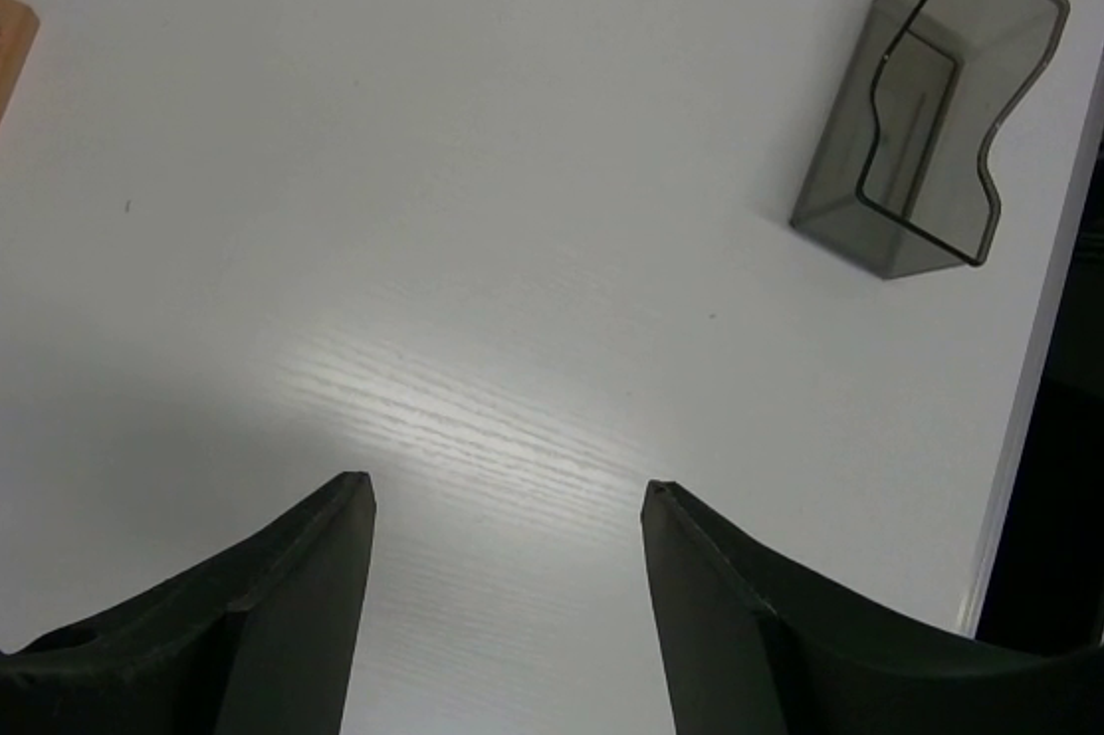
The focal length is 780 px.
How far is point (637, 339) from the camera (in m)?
0.406
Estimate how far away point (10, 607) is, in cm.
33.0
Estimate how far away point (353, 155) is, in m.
0.375
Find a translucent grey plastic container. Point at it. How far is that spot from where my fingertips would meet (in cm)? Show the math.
Where the fingertips would meet: at (501, 495), depth ≈ 14.9 cm
Translucent grey plastic container: at (900, 195), depth ≈ 45.2 cm
Forward = object depth - fingertip depth = 45.2 - 14.9 = 30.3 cm
Right of the fingertips ≈ 22.7 cm
Down from the fingertips ≈ -13.1 cm
Total distance = √(forward² + right² + down²) = √(30.3² + 22.7² + (-13.1)²) = 40.1 cm
